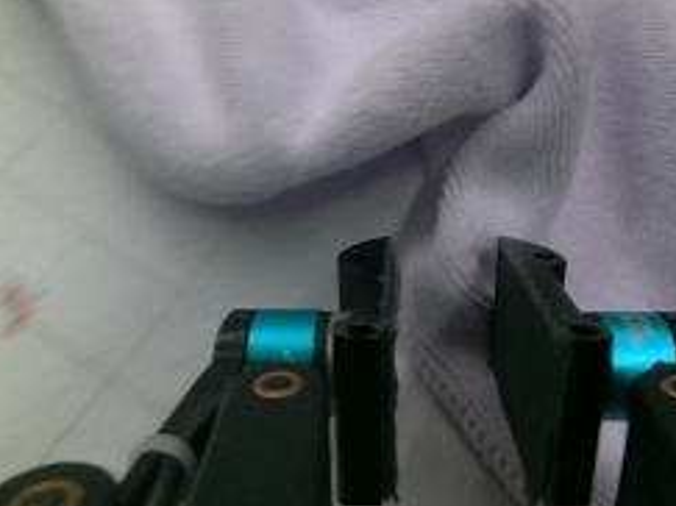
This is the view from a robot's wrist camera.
Measured from the camera, the spot at (407, 476) is 10.6 centimeters away.
The spot at (529, 318) appears at a camera distance of 8.0 centimeters.
Judging by eye, the spot at (54, 449) is 10.7 centimeters from the camera.
Comparing the spot at (635, 257) and the spot at (237, 368), the smaller distance from the camera belongs to the spot at (237, 368).
From the spot at (655, 362) to the spot at (407, 476) it is 5.0 centimeters.
